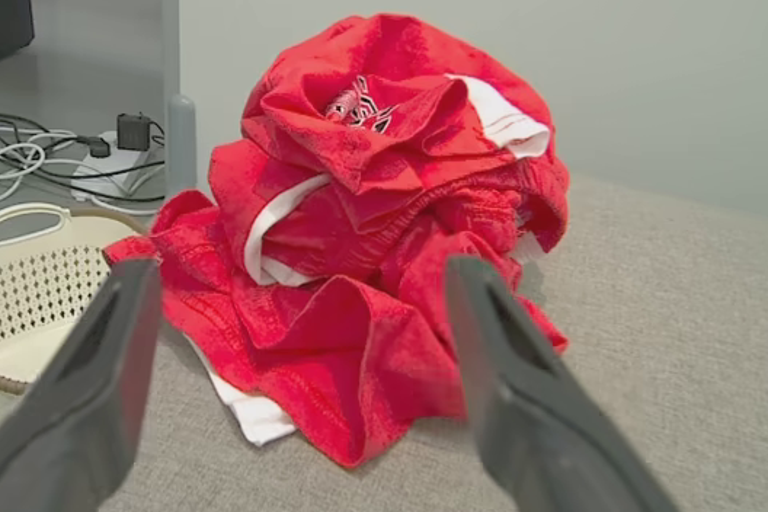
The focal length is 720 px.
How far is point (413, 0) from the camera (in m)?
0.797
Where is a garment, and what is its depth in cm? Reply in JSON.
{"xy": [387, 175], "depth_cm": 26.4}
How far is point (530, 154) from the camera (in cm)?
28.8
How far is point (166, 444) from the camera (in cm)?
27.5
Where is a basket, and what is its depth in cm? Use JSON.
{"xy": [12, 287], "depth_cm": 84.2}
